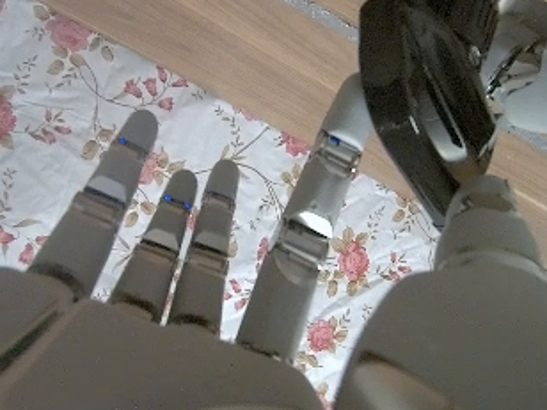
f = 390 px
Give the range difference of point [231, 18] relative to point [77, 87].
-0.137m

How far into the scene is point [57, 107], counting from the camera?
0.552m

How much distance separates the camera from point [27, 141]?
0.536m

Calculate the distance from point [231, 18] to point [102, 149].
0.269m

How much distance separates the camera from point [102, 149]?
0.562m

